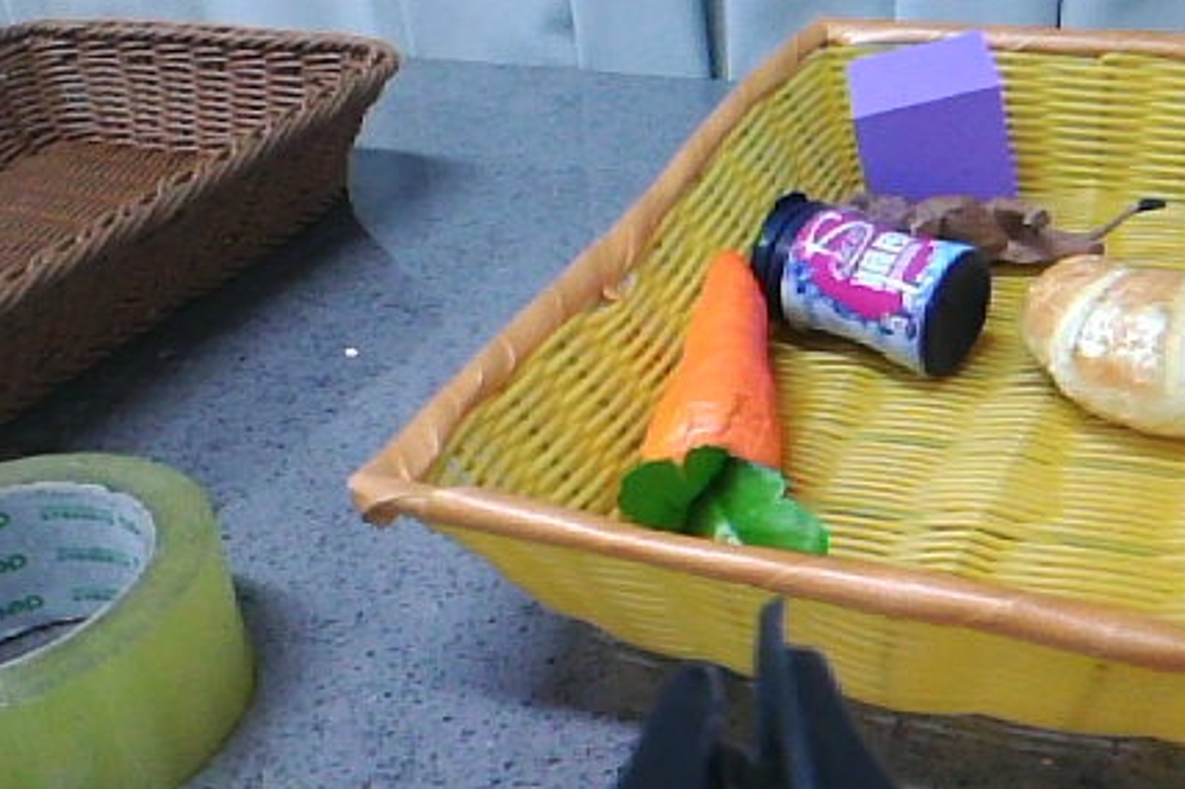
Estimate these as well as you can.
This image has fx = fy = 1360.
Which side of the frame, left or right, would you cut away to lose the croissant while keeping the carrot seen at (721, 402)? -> right
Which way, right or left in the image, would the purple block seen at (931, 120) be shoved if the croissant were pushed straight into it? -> left
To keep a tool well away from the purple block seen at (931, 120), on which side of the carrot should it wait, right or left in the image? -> left
